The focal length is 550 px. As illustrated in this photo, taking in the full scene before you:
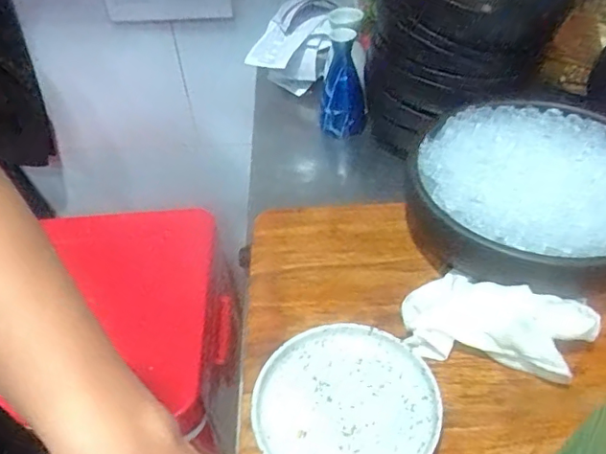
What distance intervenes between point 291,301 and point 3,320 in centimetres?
26.2

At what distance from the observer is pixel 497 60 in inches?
27.63

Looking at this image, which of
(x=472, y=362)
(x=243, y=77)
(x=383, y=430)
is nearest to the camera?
(x=383, y=430)

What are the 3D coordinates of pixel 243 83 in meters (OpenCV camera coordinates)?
(-0.103, -0.248, 0.954)

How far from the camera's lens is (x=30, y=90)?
100.2 cm

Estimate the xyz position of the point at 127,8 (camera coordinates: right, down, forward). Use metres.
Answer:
(-0.295, -0.367, 0.928)

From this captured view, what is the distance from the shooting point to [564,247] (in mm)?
434

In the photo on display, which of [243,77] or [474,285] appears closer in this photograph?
[474,285]

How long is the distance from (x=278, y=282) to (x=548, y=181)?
260 millimetres

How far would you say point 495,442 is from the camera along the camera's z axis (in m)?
0.40

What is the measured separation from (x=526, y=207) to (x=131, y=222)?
86.7 centimetres

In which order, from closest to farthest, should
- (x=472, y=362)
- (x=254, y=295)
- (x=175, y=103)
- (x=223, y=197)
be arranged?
(x=472, y=362)
(x=254, y=295)
(x=175, y=103)
(x=223, y=197)

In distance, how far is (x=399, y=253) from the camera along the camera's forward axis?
1.748 ft

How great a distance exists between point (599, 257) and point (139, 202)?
3.167 feet

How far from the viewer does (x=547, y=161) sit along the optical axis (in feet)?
1.68

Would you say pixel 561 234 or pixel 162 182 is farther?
pixel 162 182

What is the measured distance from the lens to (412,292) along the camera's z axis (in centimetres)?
49.1

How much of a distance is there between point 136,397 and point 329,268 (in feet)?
0.89

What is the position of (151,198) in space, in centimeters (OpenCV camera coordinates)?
(-32.4, -6.0, 118.1)

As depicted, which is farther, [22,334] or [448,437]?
[448,437]

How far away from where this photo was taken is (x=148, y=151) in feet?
3.67

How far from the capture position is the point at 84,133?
111.3 cm

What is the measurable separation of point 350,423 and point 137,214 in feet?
2.78
